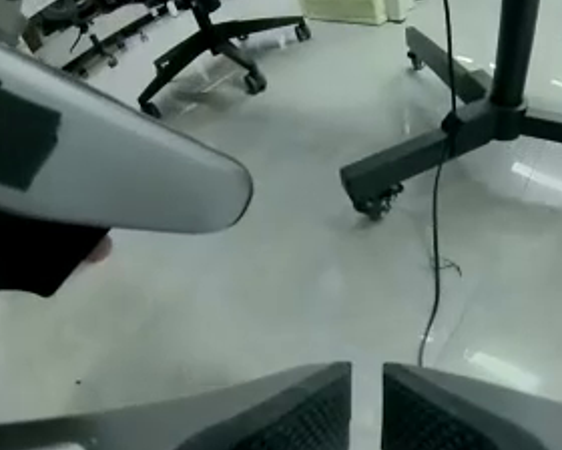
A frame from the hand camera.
Depth reading at the stand located at (x=516, y=107)? Use centimetres.
=> 32.5
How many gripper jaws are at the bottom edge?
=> Two.
I want to know how far the surface at (x=127, y=173) is from the camera. Use centimetres.
=> 7.4
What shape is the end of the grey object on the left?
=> It is rounded, with a smooth, blunt tip.
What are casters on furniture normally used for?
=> They let the furniture roll across the floor.
